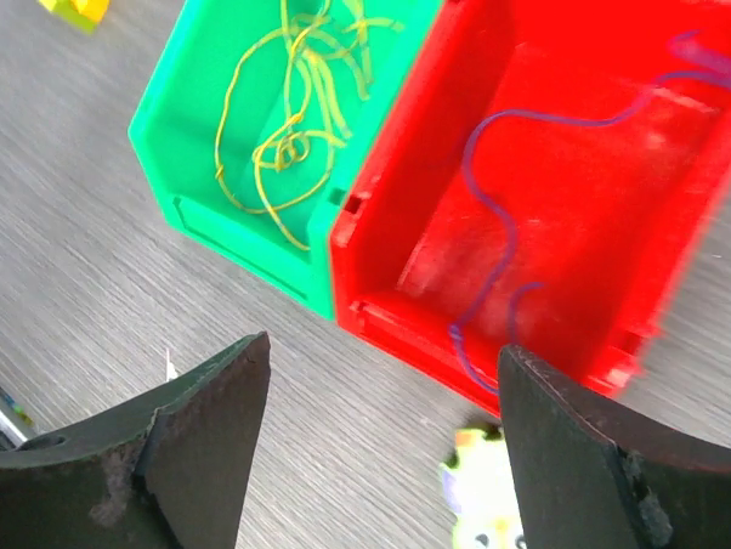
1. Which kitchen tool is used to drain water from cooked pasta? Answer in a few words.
A colander or strainer
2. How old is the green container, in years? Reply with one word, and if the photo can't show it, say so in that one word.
Unknown
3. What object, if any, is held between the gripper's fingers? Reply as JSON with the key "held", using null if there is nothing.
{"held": null}
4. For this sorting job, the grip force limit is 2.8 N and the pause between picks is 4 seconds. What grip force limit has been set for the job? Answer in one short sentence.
The grip force limit is 2.8 N.
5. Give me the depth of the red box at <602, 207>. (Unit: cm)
approximately 25.0cm
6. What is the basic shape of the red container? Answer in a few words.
A rectangular open box
